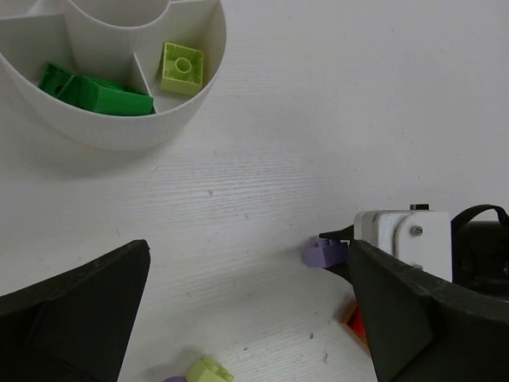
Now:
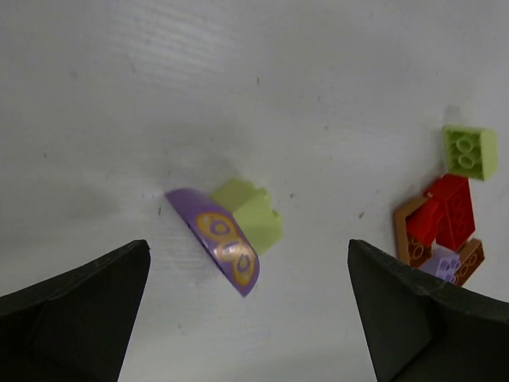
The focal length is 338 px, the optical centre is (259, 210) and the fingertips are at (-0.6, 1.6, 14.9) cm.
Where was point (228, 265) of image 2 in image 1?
out of view
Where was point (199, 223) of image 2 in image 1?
out of view
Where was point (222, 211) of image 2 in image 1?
out of view
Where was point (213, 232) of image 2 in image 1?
out of view
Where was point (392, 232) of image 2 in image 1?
[348, 335]
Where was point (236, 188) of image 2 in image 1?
[198, 366]
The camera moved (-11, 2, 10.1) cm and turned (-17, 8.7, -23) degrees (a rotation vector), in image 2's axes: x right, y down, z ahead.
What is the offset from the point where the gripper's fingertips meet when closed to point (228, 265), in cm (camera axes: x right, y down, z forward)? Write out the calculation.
In image 1: out of view, so can't triangulate
Depth ≈ 17.0 cm
Right of the camera = (x − centre x) × depth ÷ focal length = (228 − 259) × 17.0 ÷ 338 = -1.6 cm
Down from the camera = (y − centre y) × depth ÷ focal length = (265 − 210) × 17.0 ÷ 338 = 2.8 cm
Offset = (right, down, depth) − fingertips = (-1.6, 2.8, 17.0) − (-0.6, 1.6, 14.9) = (-1.0, 1.2, 2.1) cm
Between the fingers? no
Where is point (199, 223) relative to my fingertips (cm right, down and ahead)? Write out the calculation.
In image 1: out of view, so can't triangulate
Depth ≈ 15.8 cm
Right of the camera = (x − centre x) × depth ÷ focal length = (199 − 259) × 15.8 ÷ 338 = -2.8 cm
Down from the camera = (y − centre y) × depth ÷ focal length = (223 − 210) × 15.8 ÷ 338 = 0.6 cm
Offset = (right, down, depth) − fingertips = (-2.8, 0.6, 15.8) − (-0.6, 1.6, 14.9) = (-2.2, -1.0, 0.9) cm
Between the fingers? maybe
